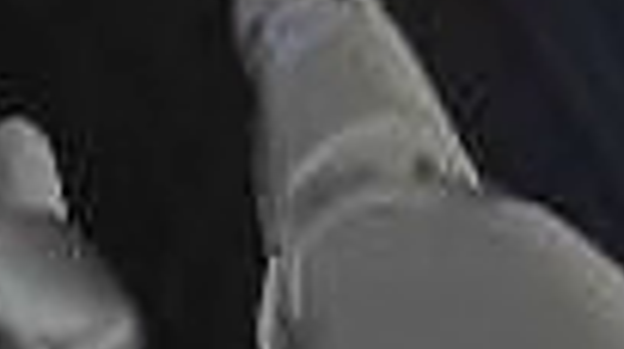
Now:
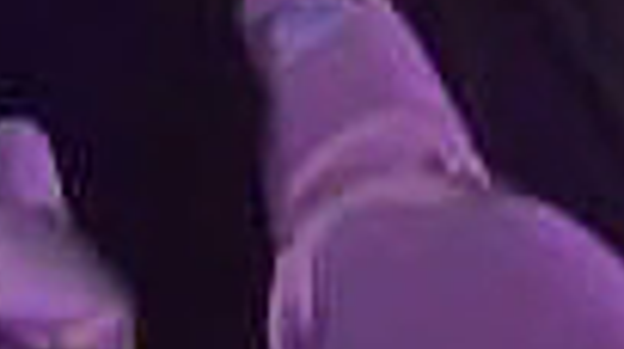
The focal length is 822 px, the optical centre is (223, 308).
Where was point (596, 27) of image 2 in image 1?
out of view
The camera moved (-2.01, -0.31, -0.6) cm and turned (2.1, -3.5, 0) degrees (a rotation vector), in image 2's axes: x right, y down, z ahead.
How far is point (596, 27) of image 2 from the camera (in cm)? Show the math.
Same point in image 1: out of view, so can't triangulate
Depth ≈ 98.1 cm
